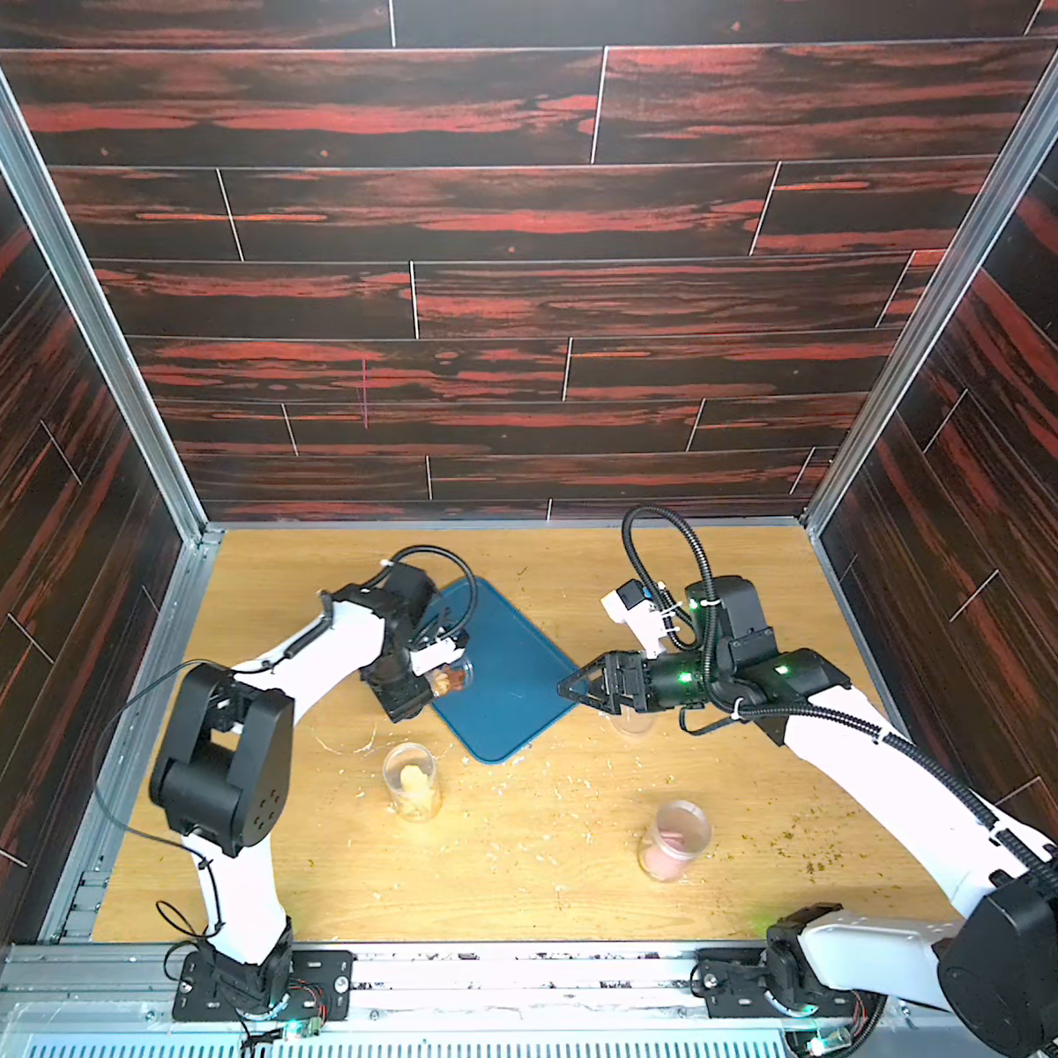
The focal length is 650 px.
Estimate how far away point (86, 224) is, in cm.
84.2
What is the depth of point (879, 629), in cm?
106.6
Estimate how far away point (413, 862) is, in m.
0.846
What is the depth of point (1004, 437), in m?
0.807
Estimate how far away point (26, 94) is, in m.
0.742
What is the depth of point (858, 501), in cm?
114.3
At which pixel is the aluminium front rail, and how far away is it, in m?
(418, 999), 0.751 m
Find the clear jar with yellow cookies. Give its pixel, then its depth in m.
(411, 771), 0.862 m
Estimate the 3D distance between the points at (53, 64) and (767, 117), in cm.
80.3
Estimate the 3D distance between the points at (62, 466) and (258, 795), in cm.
63.5
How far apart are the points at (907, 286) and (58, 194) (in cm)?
113.5
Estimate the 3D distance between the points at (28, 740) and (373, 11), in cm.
91.7
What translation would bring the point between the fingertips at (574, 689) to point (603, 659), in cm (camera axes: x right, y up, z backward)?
1.7, 4.5, 8.7
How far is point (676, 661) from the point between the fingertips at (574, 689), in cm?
13.4
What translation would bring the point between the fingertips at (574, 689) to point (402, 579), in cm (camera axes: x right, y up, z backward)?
-20.6, 13.1, -1.7
